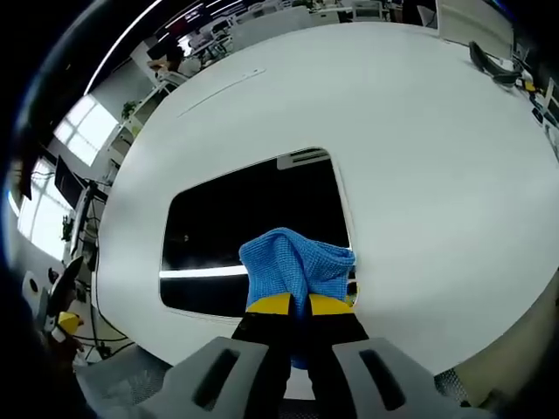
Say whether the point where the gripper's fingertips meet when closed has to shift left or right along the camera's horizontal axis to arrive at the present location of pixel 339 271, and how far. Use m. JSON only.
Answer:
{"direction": "right", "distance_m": 0.020}

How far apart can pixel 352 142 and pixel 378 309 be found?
0.534ft

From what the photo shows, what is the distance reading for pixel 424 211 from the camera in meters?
0.130

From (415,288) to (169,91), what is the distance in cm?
394.8

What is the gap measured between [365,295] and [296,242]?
71 millimetres

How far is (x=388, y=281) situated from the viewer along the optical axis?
0.394 feet

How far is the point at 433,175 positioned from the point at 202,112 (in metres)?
0.443

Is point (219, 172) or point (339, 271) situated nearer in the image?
point (339, 271)

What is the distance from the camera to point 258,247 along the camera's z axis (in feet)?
0.392

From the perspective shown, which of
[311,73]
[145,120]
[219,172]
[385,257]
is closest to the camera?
[385,257]

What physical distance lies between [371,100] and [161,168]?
1.274 feet

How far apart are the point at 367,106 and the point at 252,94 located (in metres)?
0.216

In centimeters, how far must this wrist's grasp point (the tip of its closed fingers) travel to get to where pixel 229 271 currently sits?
7.4

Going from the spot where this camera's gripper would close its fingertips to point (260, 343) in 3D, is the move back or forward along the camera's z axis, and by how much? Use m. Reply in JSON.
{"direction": "back", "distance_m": 0.067}

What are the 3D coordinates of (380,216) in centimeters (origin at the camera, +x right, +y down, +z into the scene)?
(7.7, 0.3, 14.1)

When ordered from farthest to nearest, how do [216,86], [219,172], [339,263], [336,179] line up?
[216,86], [219,172], [336,179], [339,263]

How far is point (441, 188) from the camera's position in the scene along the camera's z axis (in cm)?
13.1

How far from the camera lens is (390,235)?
133 mm

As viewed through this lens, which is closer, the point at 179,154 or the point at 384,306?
the point at 384,306

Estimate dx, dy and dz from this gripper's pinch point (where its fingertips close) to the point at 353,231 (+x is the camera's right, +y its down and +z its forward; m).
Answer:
(0.039, -0.040, 0.010)

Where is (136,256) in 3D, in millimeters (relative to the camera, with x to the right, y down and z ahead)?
(-259, 74, 226)

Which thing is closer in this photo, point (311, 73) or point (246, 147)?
point (246, 147)

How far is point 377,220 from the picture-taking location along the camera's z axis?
141mm

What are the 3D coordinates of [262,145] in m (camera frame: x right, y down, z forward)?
(-0.034, -0.085, 0.218)

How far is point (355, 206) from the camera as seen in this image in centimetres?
15.1

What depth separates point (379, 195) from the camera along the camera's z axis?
148 millimetres

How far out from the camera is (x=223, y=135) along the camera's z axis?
0.853ft
